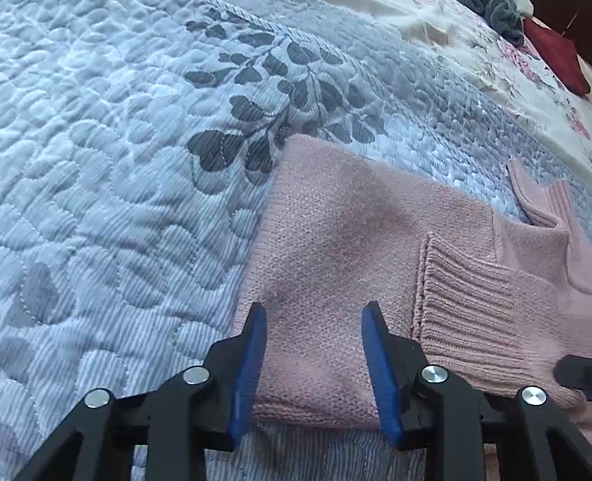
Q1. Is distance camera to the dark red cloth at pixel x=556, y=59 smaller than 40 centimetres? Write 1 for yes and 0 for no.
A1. 0

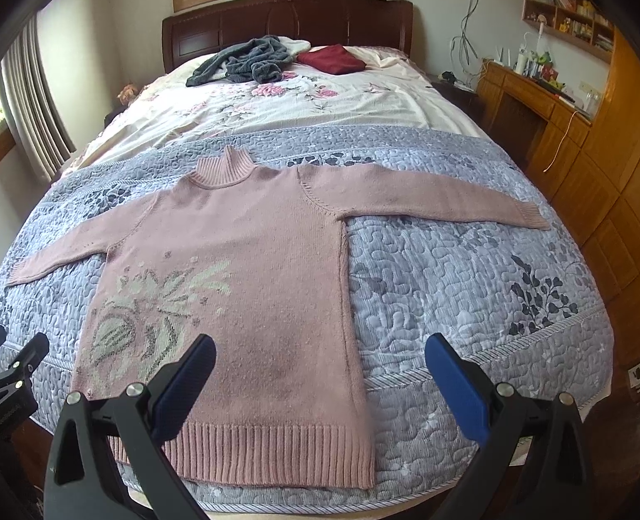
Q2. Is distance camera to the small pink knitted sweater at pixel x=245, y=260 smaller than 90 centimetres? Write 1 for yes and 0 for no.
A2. 1

